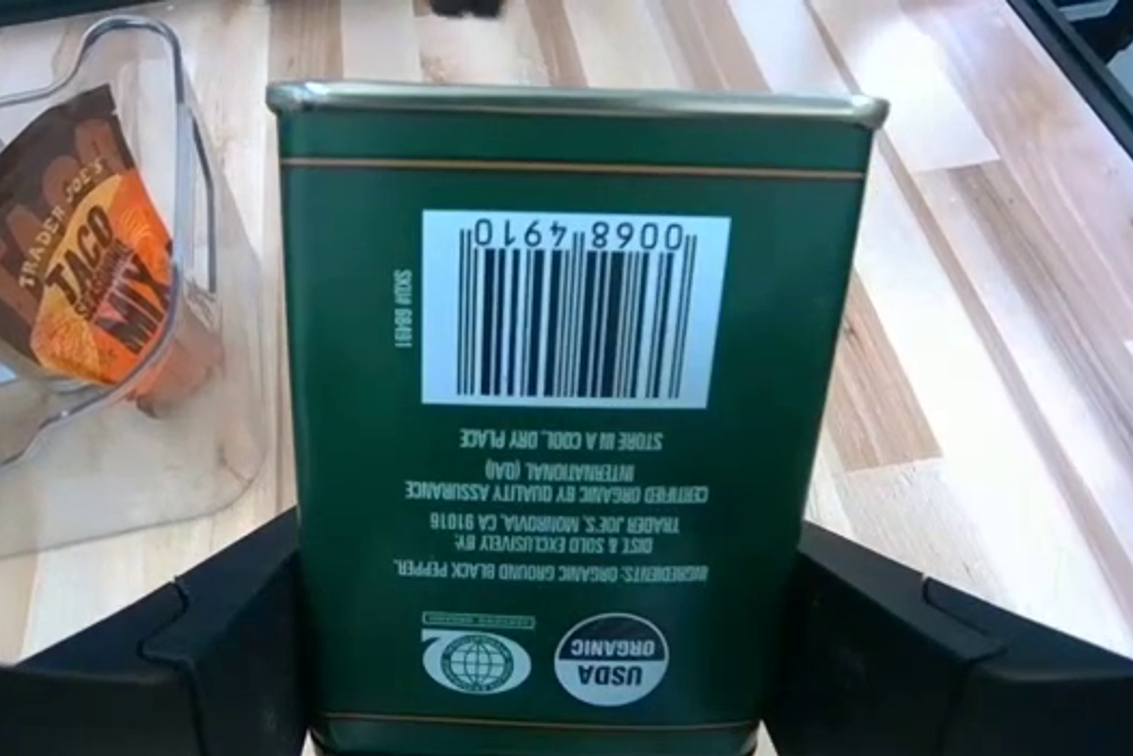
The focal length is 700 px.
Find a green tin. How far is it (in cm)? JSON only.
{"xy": [572, 249], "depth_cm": 6.5}
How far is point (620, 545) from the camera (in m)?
0.07
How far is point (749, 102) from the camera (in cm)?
6.2
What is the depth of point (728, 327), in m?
0.07
